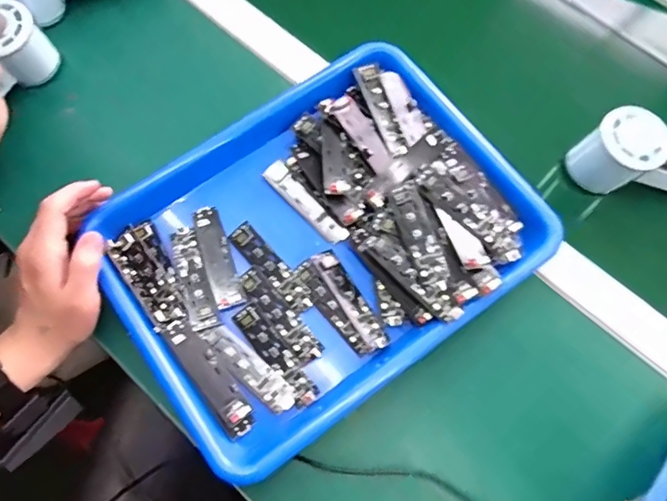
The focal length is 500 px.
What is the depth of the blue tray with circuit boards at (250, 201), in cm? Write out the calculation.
Edge pixels: (152, 373), (478, 130)
Real size ≈ 34.2 cm
Size in pixels = √((478 − 152)² + (373 − 130)²) = 407 px
Depth = focal length × real size ÷ size in pixels = 500 × 34.2 ÷ 407 = 42.0 cm
